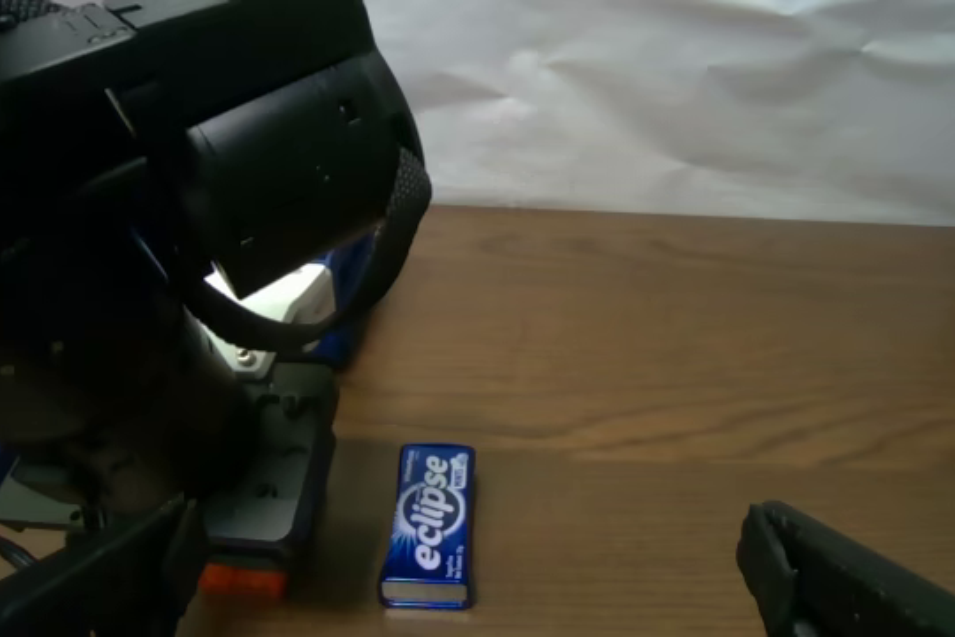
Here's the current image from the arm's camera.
fingertip plane to the blue box seen at x=423, y=581: 3.4 inches.
L/R offset to the blue box seen at x=423, y=581: Left: 1.0 inches.
